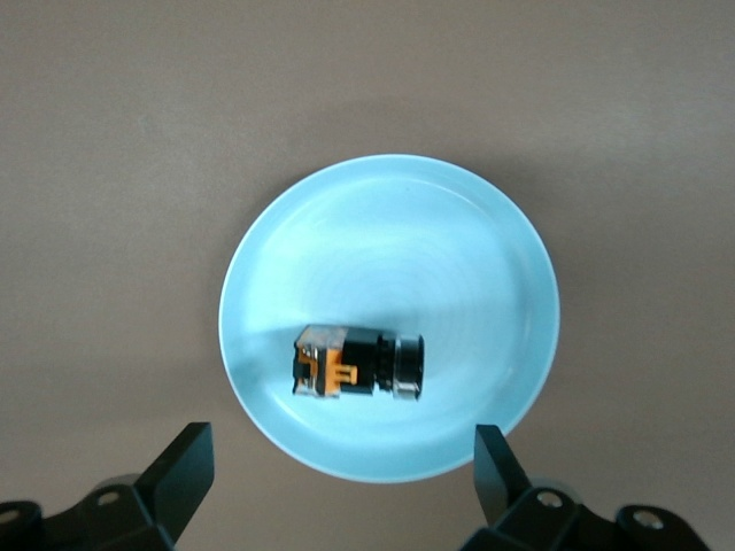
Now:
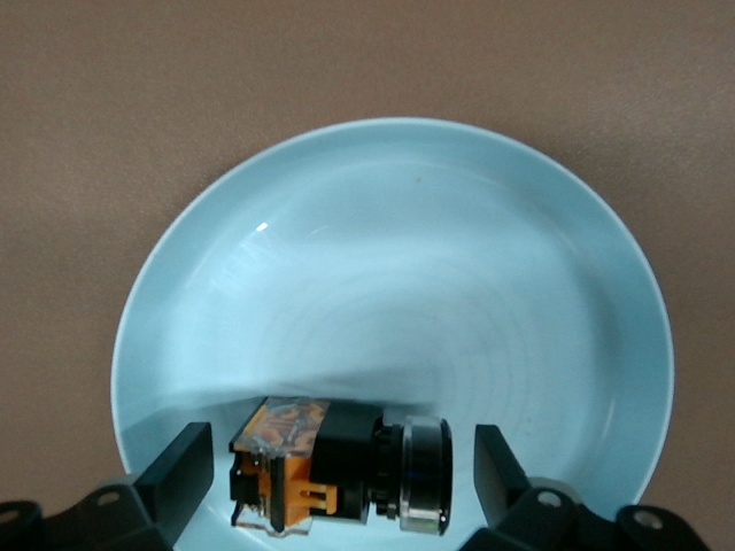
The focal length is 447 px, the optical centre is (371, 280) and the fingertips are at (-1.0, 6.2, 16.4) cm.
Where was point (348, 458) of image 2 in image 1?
[363, 352]
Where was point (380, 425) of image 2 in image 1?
[381, 338]
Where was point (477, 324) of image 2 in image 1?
[442, 280]
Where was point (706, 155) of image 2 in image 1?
[585, 178]
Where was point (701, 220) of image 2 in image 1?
[582, 219]
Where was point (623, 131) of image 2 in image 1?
[533, 162]
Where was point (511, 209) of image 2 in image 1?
[464, 209]
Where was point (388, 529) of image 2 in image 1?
[386, 398]
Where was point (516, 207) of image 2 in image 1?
[466, 207]
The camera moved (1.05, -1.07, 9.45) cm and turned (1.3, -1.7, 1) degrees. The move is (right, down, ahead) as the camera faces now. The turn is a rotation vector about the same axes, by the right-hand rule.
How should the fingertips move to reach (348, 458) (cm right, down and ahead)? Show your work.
Match in image 1: (363, 352)
Lens distortion: small
With the camera's turn undone = (363, 352) rotated by (-1.3, 1.7, -1) degrees = (378, 362)
Shift in y = 362 - 458 = -96 px
Pixels from centre = 362 - 280 = 82 px
Depth = (focal length * move down - pixels from centre * move ahead) / shift = (447 * (-1.07) - 82 * 9.45) / (-96) = (-478.29 - 774.9) / (-96) = -1253.19 / (-96) = 13.1 cm
Right of the camera = (x - centre x) * depth / focal length = (348 - 371) * 13.1 / 447 = -0.7 cm
Down from the camera = (y - centre y) * depth / focal length = (458 - 280) * 13.1 / 447 = 5.2 cm
Offset = (right, down, depth) - fingertips = (-0.7, 5.2, 13.1) - (-1.0, 6.2, 16.4) = (0.3, -1.0, -3.3) cm
Between the fingers? maybe
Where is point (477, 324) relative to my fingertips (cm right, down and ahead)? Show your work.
Match in image 1: (442, 280)
Lens distortion: small
With the camera's turn undone = (442, 280) rotated by (-1.3, 1.7, -1) degrees = (456, 289)
Shift in y = 289 - 324 = -35 px
Pixels from centre = 289 - 280 = 9 px
Depth = (focal length * move down - pixels from centre * move ahead) / shift = (447 * (-1.07) - 9 * 9.45) / (-35) = (-478.29 - 85.05) / (-35) = -563.34 / (-35) = 16.1 cm
Right of the camera = (x - centre x) * depth / focal length = (477 - 371) * 16.1 / 447 = 3.8 cm
Down from the camera = (y - centre y) * depth / focal length = (324 - 280) * 16.1 / 447 = 1.6 cm
Offset = (right, down, depth) - fingertips = (3.8, 1.6, 16.1) - (-1.0, 6.2, 16.4) = (4.8, -4.6, -0.3) cm
Between the fingers? no
